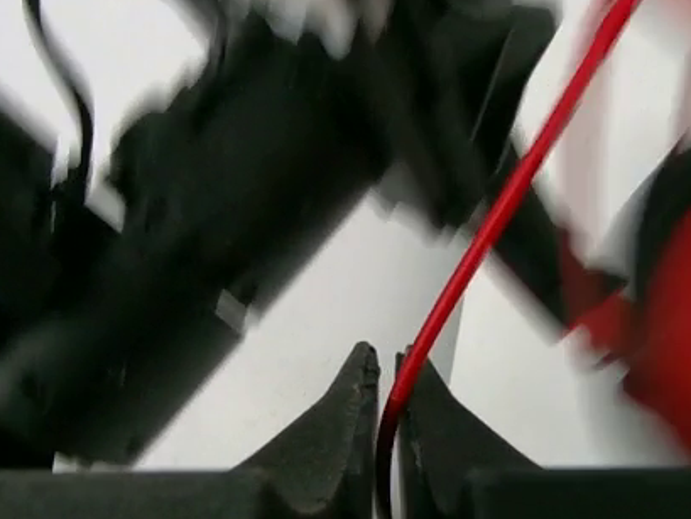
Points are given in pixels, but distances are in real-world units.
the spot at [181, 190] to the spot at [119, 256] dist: 0.022m
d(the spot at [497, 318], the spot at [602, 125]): 0.216m
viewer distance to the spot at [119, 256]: 0.163m
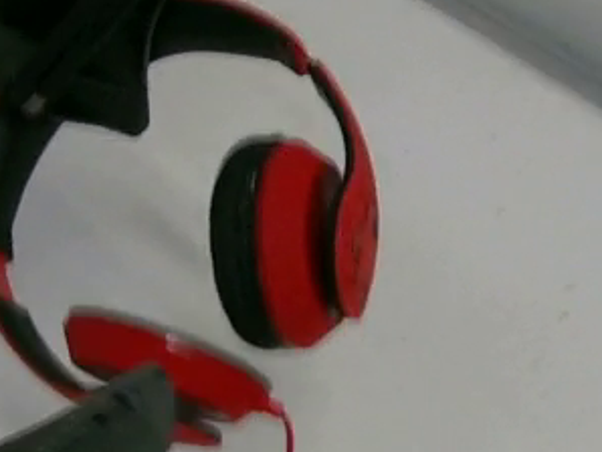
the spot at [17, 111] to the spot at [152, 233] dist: 0.292m
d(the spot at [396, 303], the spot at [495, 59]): 0.287m
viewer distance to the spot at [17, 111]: 0.354m
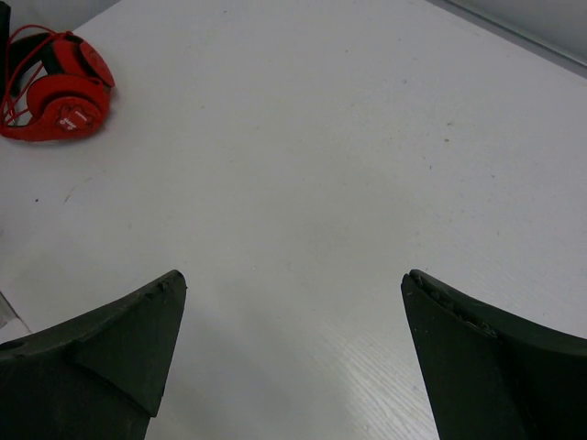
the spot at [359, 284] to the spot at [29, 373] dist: 0.342m
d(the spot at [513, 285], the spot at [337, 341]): 0.193m
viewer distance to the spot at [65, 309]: 0.391m
